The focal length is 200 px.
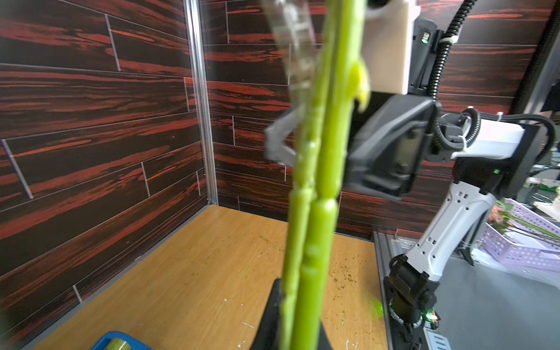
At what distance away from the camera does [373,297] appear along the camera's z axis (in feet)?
1.72

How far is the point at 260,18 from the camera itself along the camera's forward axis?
1.952ft

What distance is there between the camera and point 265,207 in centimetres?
84.1

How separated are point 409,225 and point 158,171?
861 millimetres

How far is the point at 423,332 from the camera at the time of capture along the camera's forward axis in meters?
0.44

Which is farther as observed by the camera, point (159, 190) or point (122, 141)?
point (159, 190)

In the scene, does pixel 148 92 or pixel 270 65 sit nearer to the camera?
pixel 148 92

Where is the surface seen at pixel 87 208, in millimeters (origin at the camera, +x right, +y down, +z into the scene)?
(-467, 69, 458)

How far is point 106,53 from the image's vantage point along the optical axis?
44.3cm

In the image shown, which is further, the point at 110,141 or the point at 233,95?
the point at 233,95

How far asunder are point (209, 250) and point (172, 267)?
109 millimetres

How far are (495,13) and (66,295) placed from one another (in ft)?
3.81

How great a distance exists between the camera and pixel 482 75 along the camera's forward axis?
495 millimetres

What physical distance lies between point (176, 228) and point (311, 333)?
804 millimetres

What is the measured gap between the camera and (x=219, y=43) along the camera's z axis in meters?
0.66

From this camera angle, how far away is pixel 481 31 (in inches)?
18.48

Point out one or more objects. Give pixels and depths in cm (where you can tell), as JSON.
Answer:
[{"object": "lavender basket", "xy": [515, 242], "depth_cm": 65.1}, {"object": "clear strip", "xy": [296, 45]}]

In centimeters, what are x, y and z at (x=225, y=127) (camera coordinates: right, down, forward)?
(-24.1, -18.1, 76.3)
